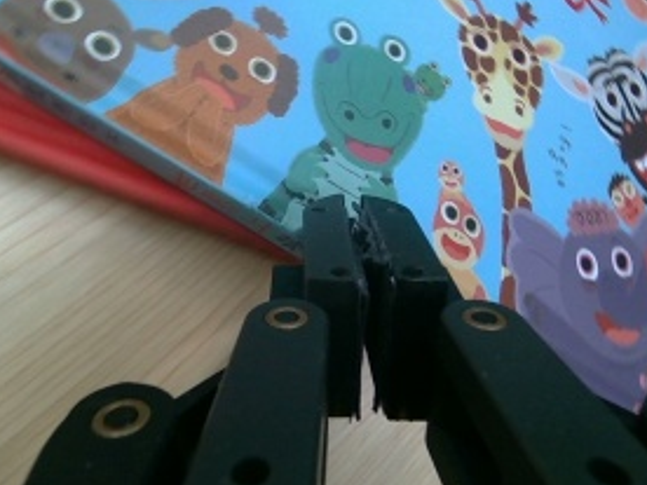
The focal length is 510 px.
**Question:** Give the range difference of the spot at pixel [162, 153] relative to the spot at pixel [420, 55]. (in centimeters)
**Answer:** -4.3

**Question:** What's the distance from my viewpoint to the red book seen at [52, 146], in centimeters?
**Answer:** 9.7

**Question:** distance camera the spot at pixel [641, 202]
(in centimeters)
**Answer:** 18.4

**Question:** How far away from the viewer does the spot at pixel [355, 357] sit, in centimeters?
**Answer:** 7.8

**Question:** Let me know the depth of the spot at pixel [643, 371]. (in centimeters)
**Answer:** 16.2

